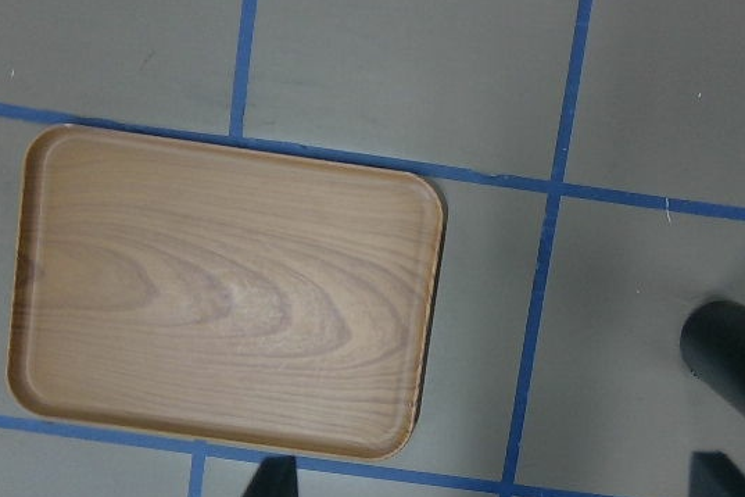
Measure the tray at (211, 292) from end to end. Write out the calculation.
Physical span ≈ 31.4 cm
Opposite edges: (16, 265), (427, 322)
Apparent span = √((427 - 16)² + (322 - 265)²) = 415 px
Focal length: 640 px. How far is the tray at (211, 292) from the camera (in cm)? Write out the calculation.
Depth = focal length · physical span / apparent span = 640 · 31.4 / 415 = 48.4 cm
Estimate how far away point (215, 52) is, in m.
0.473
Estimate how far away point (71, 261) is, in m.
0.484
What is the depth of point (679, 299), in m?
0.499
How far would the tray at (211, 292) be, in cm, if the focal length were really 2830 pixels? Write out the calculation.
Depth = focal length · physical span / apparent span = 2830 · 31.4 / 415 = 214.1 cm
